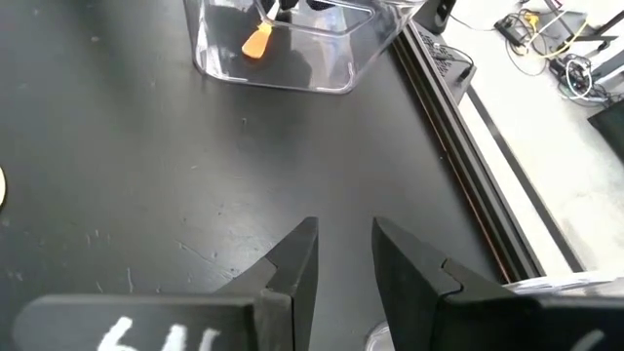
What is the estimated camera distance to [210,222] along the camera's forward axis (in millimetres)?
210

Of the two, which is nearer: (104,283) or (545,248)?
(104,283)

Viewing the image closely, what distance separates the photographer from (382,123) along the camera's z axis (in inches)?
11.73

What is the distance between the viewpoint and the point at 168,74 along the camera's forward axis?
24.8 centimetres

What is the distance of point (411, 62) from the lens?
338 millimetres

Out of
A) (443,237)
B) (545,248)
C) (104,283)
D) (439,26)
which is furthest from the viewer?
(439,26)

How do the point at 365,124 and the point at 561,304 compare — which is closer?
the point at 561,304

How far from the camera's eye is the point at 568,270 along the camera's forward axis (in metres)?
1.40

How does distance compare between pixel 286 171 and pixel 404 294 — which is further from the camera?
pixel 286 171

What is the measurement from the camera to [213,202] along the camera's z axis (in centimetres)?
21.6

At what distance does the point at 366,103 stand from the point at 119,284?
24.1 cm

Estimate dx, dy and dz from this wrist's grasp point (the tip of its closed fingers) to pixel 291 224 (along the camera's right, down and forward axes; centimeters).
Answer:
(-2.9, 1.7, 11.7)

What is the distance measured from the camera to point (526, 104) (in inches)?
73.88

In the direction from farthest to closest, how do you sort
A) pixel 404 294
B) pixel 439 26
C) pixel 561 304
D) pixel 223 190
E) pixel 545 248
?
pixel 439 26, pixel 545 248, pixel 223 190, pixel 404 294, pixel 561 304

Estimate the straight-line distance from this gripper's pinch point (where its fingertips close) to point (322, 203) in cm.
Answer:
13.3

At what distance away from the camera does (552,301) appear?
0.04 m

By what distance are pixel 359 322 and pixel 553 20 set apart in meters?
2.84

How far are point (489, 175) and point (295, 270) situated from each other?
27.3 cm

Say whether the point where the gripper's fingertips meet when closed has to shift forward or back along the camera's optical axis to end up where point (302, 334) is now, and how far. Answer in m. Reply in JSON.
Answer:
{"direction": "back", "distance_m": 0.041}

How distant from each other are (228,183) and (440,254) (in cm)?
17.6

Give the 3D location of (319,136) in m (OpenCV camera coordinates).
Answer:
(0.002, -0.033, 0.268)

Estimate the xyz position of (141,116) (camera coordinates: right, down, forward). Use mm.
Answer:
(-127, -43, 227)

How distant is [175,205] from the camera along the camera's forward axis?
0.21 metres

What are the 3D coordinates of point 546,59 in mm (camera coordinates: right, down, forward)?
(1592, -805, 2165)

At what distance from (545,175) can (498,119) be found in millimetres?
377

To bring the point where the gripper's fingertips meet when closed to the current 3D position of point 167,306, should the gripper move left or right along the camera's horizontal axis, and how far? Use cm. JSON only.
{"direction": "left", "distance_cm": 2.7}

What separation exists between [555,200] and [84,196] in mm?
1939
